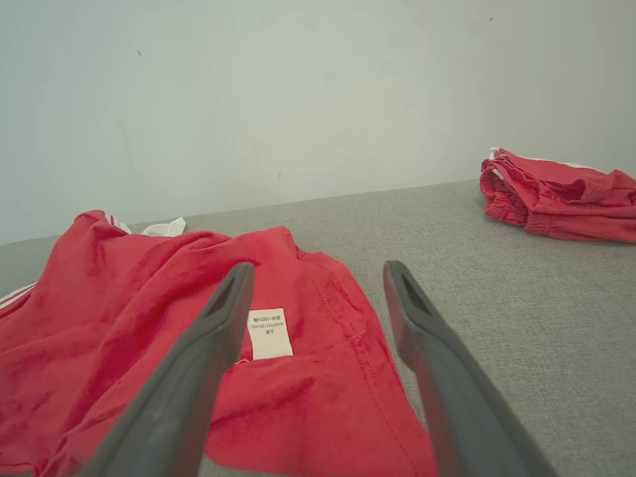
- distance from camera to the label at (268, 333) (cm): 20.0
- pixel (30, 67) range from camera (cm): 59.0
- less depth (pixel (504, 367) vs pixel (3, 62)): pixel (504, 367)
